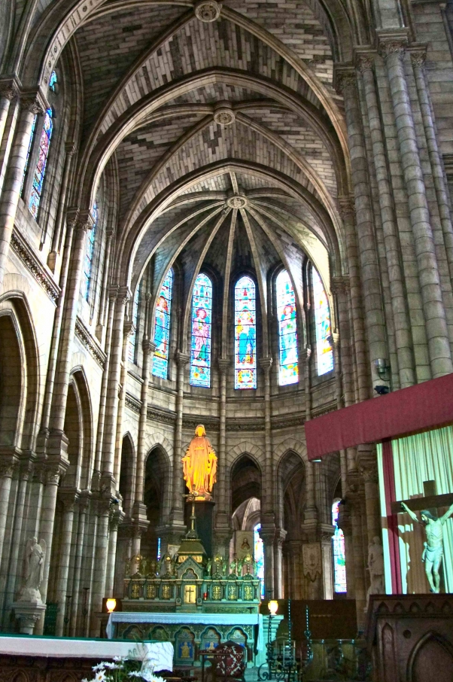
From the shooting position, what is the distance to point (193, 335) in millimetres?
32571

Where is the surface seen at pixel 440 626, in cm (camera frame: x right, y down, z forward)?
(187, 249, 635)

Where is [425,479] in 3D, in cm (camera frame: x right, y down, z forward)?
(297, 207, 1077)

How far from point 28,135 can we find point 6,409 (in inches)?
254

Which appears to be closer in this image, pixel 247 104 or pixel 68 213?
pixel 68 213

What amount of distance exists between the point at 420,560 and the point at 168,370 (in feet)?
70.3

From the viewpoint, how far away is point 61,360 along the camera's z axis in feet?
62.6

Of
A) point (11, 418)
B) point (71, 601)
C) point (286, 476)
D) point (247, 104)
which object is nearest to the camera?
point (11, 418)

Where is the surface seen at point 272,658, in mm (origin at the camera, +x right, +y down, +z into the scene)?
(1001, 6969, 16013)

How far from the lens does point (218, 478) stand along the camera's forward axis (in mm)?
29957

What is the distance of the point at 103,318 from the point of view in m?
24.7

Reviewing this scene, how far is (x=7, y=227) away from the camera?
14418 millimetres

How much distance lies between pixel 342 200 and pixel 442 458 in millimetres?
10920

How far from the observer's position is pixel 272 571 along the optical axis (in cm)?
2828

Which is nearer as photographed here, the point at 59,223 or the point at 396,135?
the point at 396,135

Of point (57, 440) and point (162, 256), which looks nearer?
point (57, 440)

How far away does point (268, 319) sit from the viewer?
106 feet

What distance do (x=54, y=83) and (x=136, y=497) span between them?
14.9 metres

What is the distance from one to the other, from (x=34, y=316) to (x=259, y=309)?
16.3m

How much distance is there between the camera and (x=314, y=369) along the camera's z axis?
30.1 meters

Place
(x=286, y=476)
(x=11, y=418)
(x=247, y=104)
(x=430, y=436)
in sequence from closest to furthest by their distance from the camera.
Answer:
(x=430, y=436) < (x=11, y=418) < (x=247, y=104) < (x=286, y=476)

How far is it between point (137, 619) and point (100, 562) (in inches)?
223

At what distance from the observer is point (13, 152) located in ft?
50.0
